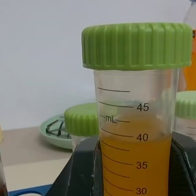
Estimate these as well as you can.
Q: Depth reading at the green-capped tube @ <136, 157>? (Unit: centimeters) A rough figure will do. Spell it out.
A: eight centimetres
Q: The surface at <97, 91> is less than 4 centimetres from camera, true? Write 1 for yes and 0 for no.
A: 0
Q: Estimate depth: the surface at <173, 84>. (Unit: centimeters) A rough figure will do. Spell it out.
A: eight centimetres
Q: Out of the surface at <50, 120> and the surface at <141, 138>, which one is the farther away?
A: the surface at <50, 120>
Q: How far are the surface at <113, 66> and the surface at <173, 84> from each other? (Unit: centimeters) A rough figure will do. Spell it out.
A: two centimetres
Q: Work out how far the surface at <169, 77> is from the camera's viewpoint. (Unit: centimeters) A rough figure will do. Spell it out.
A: eight centimetres
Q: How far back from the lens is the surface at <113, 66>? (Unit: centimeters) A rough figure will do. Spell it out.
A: seven centimetres
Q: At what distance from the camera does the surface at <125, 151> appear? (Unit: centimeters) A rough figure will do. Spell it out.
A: eight centimetres
